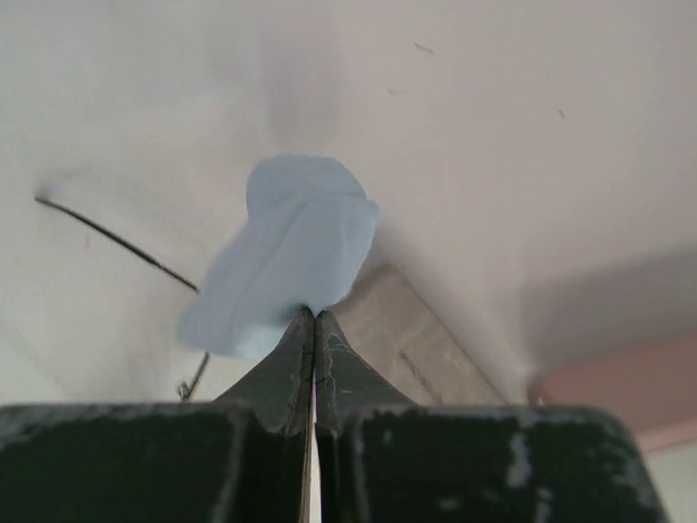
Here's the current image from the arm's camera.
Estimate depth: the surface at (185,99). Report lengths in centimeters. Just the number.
28.9
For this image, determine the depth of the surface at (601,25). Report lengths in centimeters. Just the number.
30.9
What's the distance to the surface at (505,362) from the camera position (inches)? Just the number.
13.1
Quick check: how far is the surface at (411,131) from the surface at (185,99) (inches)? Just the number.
5.7
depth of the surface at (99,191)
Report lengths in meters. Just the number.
0.291
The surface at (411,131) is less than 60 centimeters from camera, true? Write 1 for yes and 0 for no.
1
